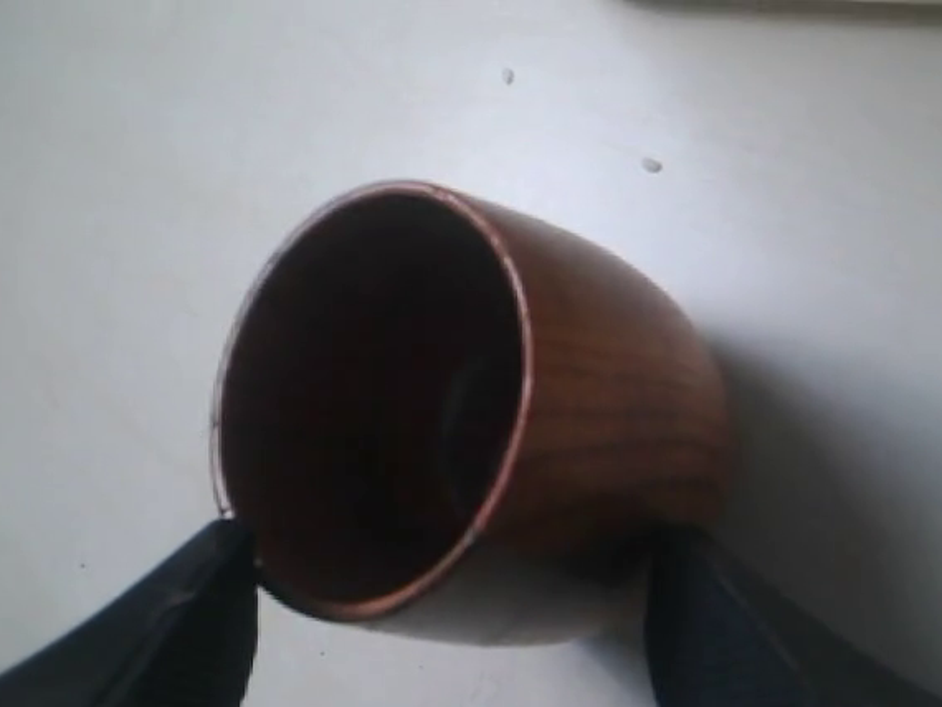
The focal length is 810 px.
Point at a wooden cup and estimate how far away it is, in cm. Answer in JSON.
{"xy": [466, 408], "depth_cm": 18.0}
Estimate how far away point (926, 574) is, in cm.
13.9
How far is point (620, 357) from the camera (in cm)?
11.6
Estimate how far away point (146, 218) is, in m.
0.321
